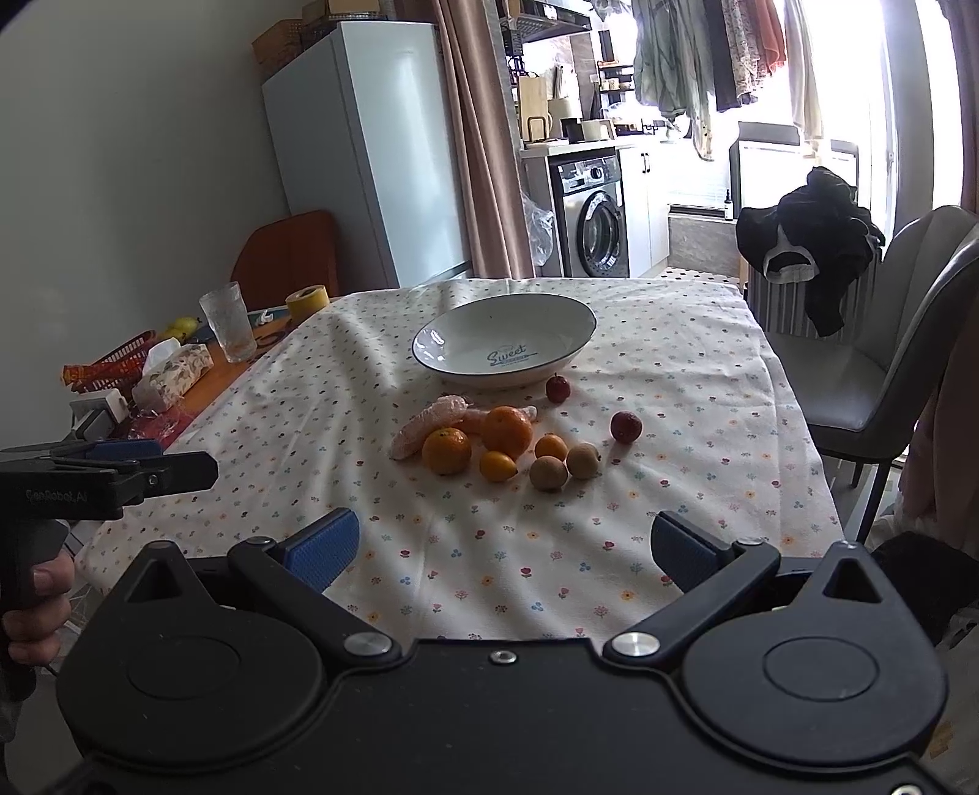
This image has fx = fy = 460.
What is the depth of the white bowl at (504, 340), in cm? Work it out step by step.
True span: about 19.7 cm
Opposite edges: (412, 351), (594, 333)
Apparent span = sqrt((594 - 412)^2 + (351 - 333)^2) = 183 px
Distance = focal length * true span / apparent span = 460 * 19.7 / 183 = 49.5 cm
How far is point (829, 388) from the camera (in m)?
0.83
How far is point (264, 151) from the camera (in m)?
1.26
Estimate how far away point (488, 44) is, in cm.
116.8
